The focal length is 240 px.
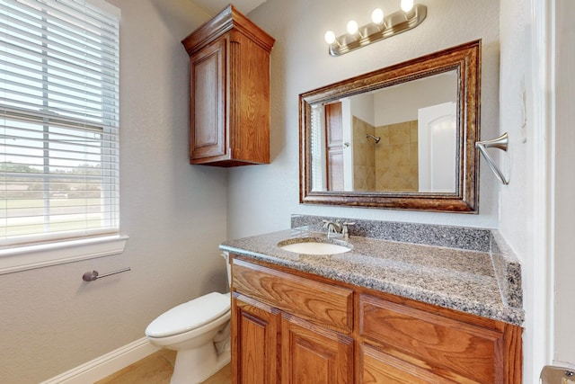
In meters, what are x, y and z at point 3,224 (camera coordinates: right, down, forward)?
(-1.39, 0.16, 1.20)

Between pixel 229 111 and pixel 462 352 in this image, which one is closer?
pixel 462 352

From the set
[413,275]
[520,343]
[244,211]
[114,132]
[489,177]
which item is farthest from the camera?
[244,211]

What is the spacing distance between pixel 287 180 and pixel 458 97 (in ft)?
3.60

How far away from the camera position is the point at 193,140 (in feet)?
6.15

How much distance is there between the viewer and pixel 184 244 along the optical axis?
193 cm

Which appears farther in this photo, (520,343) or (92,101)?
(92,101)

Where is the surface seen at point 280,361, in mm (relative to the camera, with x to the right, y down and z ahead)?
(-29, 721, 1041)

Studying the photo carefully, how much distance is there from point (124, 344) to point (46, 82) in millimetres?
1637

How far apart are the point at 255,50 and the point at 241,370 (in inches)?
77.0

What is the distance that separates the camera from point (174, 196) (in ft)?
6.13

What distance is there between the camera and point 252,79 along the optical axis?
1.71m

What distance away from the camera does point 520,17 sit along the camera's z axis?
578mm

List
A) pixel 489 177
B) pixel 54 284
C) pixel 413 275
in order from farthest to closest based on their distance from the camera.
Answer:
pixel 54 284 > pixel 489 177 > pixel 413 275

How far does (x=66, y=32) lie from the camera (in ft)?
4.53

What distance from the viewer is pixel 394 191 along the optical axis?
1.32 meters

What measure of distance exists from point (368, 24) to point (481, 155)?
92cm

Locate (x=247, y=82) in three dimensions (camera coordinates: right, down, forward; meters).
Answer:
(-0.28, -0.76, 1.68)

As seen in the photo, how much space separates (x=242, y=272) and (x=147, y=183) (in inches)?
40.6

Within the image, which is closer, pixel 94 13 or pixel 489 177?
pixel 489 177

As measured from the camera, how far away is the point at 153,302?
1742 mm

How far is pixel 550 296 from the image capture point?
33 cm

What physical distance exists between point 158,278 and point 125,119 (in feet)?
3.70
